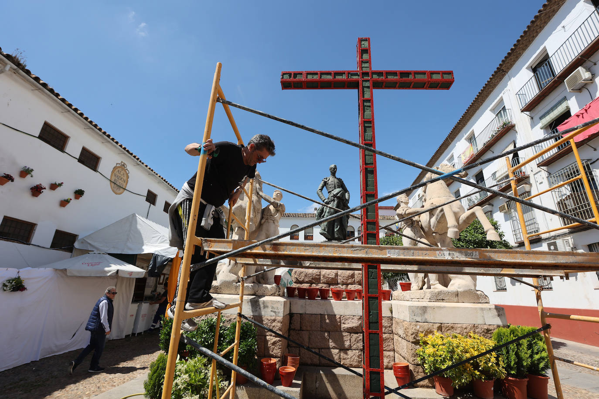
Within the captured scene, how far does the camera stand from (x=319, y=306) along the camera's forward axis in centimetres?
504

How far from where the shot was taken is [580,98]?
11.3 meters

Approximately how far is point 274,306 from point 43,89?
9905mm

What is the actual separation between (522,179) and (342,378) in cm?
1497

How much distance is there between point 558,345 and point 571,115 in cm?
921

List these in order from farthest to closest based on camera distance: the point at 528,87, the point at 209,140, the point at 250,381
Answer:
1. the point at 528,87
2. the point at 250,381
3. the point at 209,140

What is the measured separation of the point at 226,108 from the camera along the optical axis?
2986 millimetres

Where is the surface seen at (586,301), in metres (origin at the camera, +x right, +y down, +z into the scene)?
(10.53, 3.73, 10.35)

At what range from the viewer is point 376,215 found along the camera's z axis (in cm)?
342

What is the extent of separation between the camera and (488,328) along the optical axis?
4.30 metres

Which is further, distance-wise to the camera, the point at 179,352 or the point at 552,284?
the point at 552,284

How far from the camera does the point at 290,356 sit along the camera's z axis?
14.5ft

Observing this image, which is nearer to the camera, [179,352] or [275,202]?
[179,352]

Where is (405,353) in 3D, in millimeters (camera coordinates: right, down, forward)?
(1657, 2406, 4406)

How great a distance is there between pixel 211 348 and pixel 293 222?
87.3 ft

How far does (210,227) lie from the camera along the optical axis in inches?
98.0

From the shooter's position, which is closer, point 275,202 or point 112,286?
point 275,202

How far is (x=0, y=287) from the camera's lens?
6043mm

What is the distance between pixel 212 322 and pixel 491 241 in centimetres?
1321

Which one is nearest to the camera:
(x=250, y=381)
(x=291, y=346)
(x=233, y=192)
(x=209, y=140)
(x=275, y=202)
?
(x=209, y=140)

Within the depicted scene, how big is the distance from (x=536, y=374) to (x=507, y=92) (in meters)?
17.3

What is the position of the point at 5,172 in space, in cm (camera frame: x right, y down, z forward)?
(-795, -72, 763)

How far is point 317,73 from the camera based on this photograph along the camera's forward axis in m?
4.40
